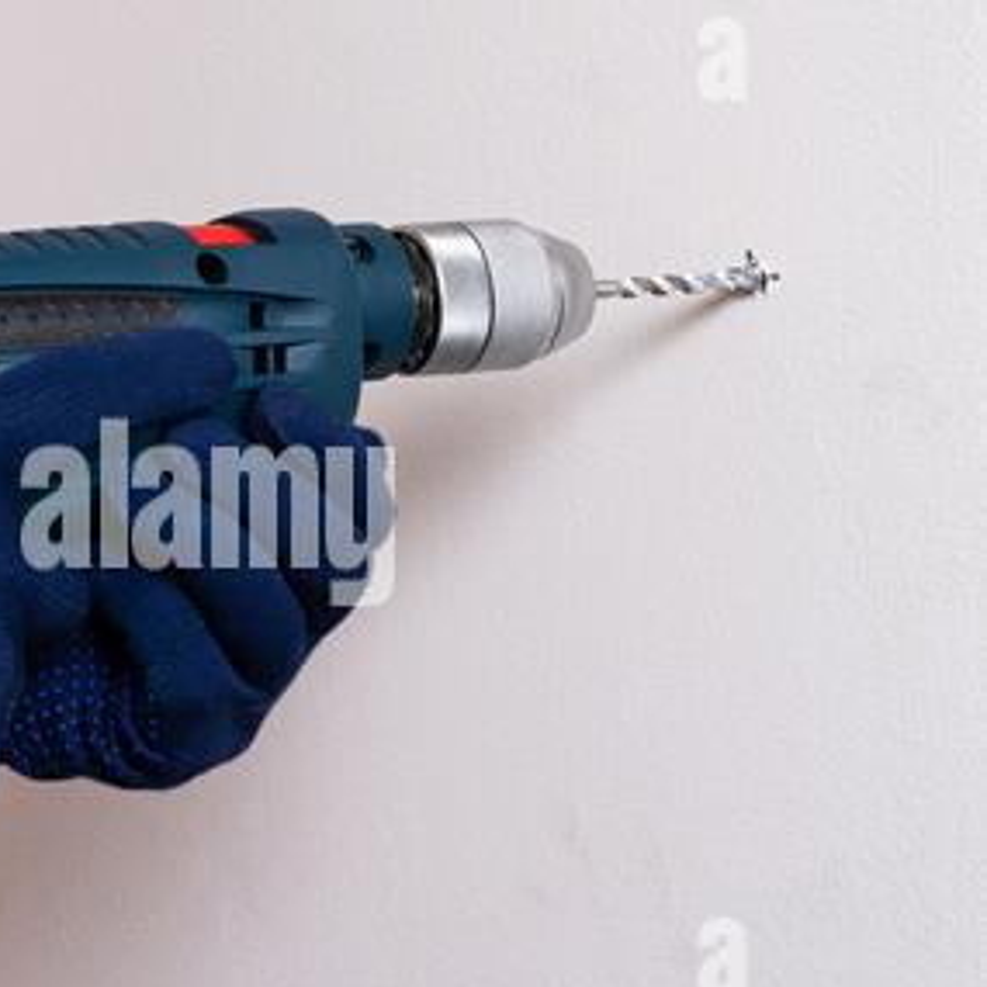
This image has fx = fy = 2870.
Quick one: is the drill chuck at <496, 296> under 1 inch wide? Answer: no
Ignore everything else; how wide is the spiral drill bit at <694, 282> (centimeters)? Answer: approximately 0.6 centimeters
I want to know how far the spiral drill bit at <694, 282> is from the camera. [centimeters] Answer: approximately 88.9 centimeters
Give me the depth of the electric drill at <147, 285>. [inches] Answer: approximately 32.9 inches
